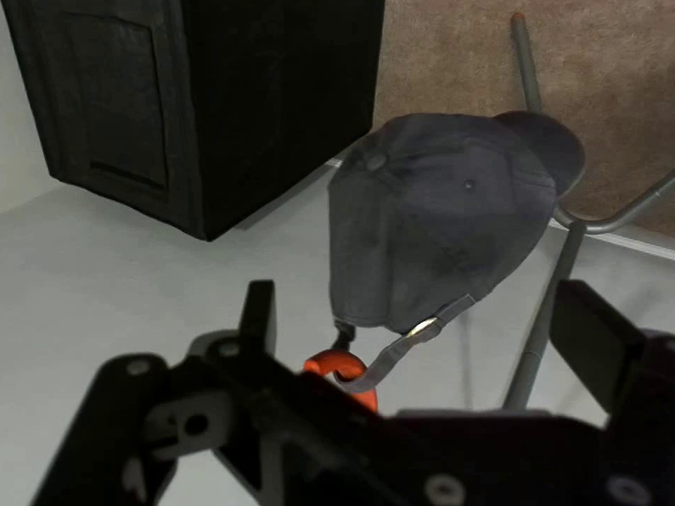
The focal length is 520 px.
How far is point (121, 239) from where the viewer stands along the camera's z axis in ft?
4.002

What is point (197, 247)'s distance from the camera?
120.2cm

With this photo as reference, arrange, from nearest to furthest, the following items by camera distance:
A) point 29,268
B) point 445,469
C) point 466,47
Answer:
1. point 445,469
2. point 29,268
3. point 466,47

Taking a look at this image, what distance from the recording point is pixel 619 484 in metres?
0.071

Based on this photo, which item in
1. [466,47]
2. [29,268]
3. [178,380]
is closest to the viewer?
[178,380]

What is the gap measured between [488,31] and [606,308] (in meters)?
1.290

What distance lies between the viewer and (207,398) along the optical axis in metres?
0.111

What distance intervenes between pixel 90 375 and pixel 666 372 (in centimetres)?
93.3

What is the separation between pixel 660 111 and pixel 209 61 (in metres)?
0.982

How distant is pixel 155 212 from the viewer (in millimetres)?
1077

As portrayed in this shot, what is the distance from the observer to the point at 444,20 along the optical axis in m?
1.303

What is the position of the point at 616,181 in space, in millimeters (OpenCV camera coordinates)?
(682, -175, 1285)

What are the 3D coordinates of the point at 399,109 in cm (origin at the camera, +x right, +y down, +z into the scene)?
(17.5, -41.2, 148.1)

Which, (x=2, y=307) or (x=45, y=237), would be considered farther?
(x=45, y=237)

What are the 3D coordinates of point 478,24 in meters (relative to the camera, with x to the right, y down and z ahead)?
(0.342, -0.556, 1.269)

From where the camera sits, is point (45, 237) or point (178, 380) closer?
point (178, 380)

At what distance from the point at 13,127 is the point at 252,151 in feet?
2.222

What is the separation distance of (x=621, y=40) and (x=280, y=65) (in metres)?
0.744

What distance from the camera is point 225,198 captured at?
1017 mm

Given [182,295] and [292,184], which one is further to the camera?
[292,184]

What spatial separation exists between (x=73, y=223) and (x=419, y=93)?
97.2 centimetres

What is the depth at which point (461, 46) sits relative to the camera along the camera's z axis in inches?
51.71

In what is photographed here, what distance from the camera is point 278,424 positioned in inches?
3.57
